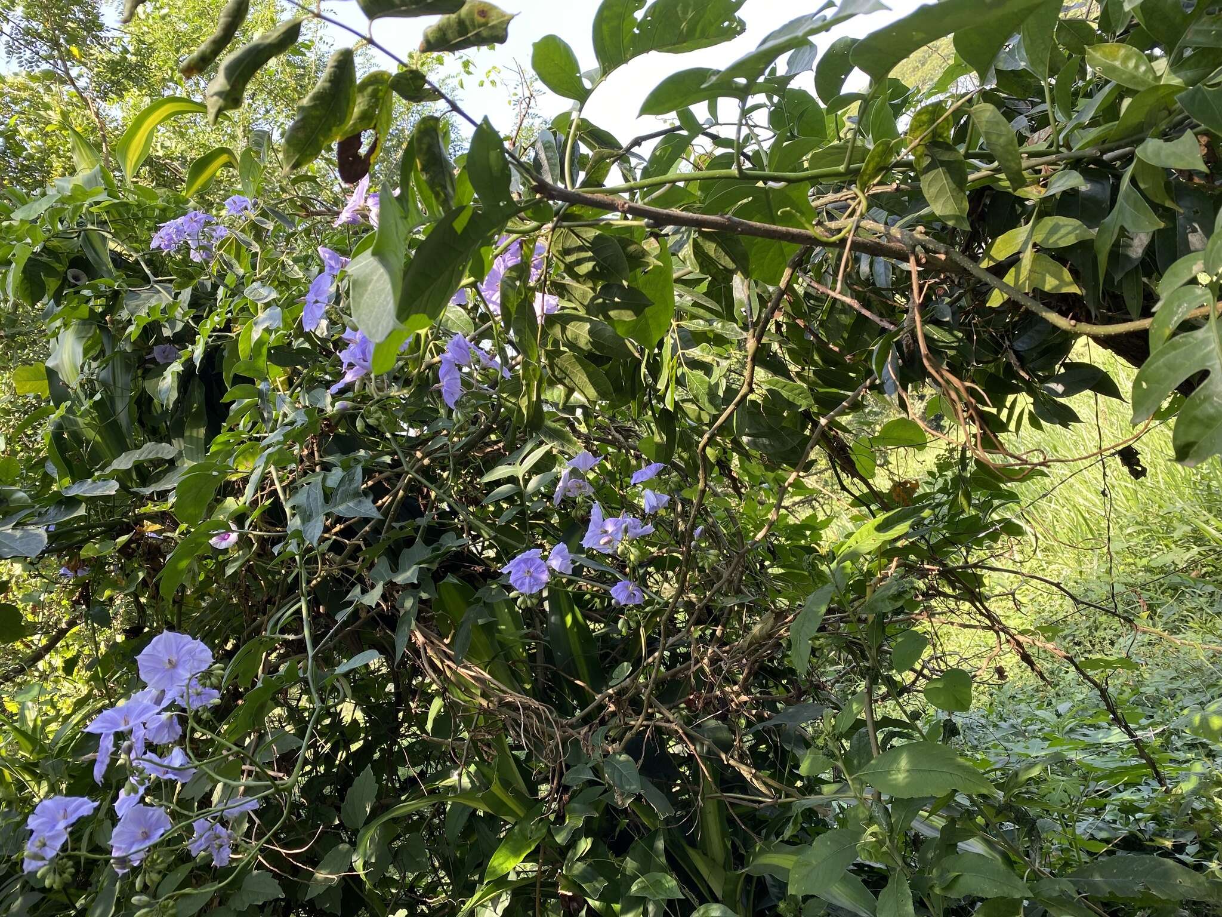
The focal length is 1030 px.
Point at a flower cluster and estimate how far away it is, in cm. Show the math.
Pixel: (136, 736)
Edges: (53, 885), (201, 643)
Size in the image = √((201 - 53)² + (885 - 643)²) = 284 px
True size ≈ 29.9 cm
Depth = focal length · true size / size in the image = 1030 · 29.9 / 284 = 108.4 cm
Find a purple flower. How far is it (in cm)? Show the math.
Pixel: (172, 660)
Edges: (139, 671), (212, 651)
Size in the image = √((212 - 139)² + (671 - 651)²) = 76 px
True size ≈ 8.1 cm
Depth = focal length · true size / size in the image = 1030 · 8.1 / 76 = 109.8 cm
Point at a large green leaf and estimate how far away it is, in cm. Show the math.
Pixel: (923, 772)
Edges: (858, 771), (991, 784)
Size in the image = √((991 - 858)² + (784 - 771)²) = 134 px
True size ≈ 11.5 cm
Depth = focal length · true size / size in the image = 1030 · 11.5 / 134 = 88.4 cm
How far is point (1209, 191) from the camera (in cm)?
80.1
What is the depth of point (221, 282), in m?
1.364
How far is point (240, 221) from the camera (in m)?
1.372
